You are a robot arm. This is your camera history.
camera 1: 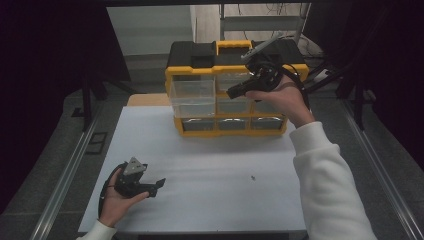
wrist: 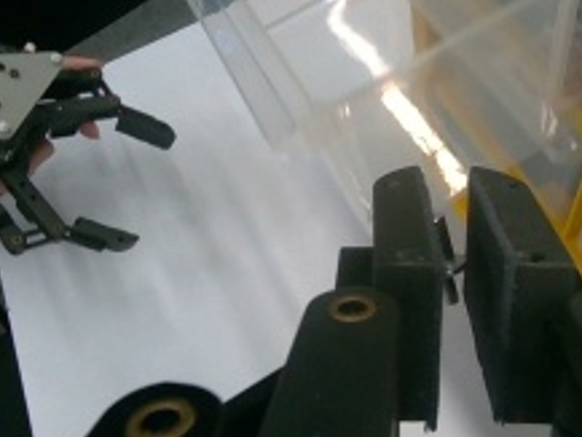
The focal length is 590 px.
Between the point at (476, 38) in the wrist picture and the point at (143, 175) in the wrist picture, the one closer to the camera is the point at (476, 38) in the wrist picture.
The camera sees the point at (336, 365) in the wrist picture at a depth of 63 millimeters.
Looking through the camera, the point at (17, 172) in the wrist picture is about 388 millimeters away.
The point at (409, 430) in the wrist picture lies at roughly 364 millimeters from the camera.
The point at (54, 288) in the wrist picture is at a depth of 482 millimeters.
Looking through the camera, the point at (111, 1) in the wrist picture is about 1372 millimeters away.
